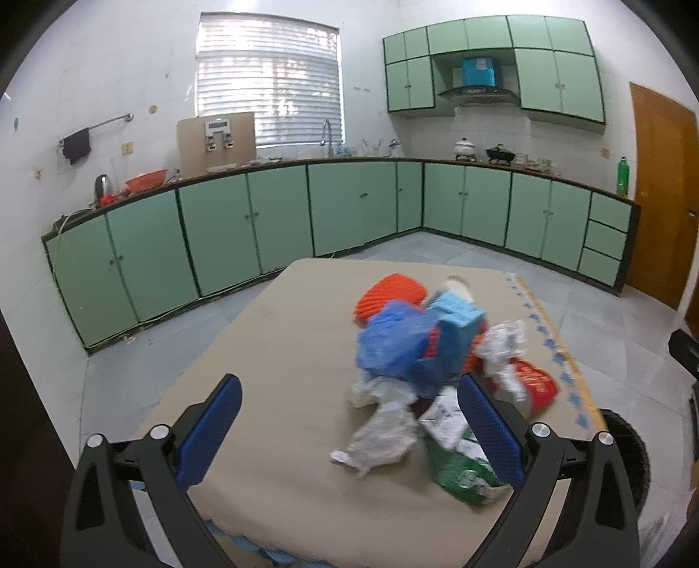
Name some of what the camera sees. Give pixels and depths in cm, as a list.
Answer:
- kitchen cupboards [245, 227]: 150.6 cm
- desk [280, 350]: 35.6 cm

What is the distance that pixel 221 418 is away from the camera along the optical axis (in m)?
0.088

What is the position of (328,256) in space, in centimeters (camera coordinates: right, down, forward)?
(-16.2, -31.1, 202.2)

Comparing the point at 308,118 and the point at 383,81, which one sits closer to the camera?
the point at 308,118

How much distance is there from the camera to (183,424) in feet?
0.234

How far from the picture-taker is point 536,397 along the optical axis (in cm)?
20.9

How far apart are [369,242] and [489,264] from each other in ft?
3.353

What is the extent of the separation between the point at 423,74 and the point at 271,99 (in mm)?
1533

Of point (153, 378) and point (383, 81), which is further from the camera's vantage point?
point (383, 81)

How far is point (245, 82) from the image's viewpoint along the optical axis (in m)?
1.478

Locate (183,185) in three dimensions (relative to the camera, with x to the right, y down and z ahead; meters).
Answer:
(-0.905, -0.611, 1.154)

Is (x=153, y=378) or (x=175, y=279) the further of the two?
(x=175, y=279)

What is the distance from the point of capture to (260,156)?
1.791 meters

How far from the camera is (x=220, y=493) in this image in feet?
0.560

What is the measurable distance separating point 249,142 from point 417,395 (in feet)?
5.999

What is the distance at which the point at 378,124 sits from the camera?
2.438 metres

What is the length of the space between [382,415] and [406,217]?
246.7 cm

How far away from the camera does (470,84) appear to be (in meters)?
1.737
